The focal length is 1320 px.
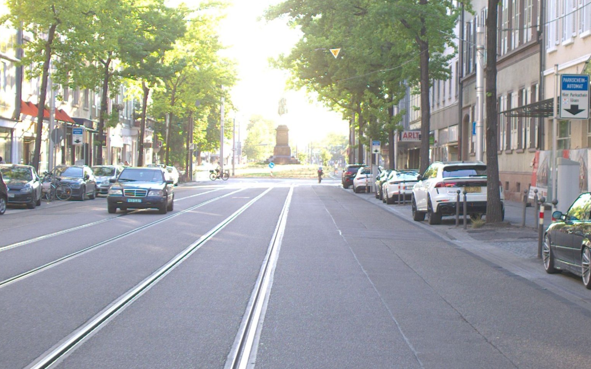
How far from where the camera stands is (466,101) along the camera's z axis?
75.6 metres

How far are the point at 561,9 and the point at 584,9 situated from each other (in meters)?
3.00

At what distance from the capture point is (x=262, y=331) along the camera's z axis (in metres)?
12.1

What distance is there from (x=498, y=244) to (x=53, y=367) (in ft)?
58.5

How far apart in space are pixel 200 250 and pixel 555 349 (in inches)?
458

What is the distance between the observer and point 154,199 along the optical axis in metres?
38.8

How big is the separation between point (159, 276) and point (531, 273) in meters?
5.74

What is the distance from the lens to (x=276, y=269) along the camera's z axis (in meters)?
18.9

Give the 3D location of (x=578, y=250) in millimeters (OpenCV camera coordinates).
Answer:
(3993, 933, 18588)

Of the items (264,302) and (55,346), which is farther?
(264,302)

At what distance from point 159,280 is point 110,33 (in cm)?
3948

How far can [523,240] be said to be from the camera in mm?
27329

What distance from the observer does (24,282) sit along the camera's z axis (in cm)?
1592

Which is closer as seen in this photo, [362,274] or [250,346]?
[250,346]

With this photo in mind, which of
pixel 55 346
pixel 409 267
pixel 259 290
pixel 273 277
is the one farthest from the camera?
pixel 409 267

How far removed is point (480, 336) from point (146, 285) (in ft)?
17.7

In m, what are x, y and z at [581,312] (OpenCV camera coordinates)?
(3.07, 1.37, 14.19)

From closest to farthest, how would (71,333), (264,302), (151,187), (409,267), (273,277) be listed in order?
1. (71,333)
2. (264,302)
3. (273,277)
4. (409,267)
5. (151,187)

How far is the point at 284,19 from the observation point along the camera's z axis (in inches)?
1976

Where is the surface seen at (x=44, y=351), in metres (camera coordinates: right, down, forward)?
(-1.96, 1.30, 10.29)

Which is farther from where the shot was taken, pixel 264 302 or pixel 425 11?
pixel 425 11

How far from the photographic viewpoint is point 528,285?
17.2 meters

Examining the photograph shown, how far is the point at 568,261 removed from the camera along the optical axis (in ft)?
63.8
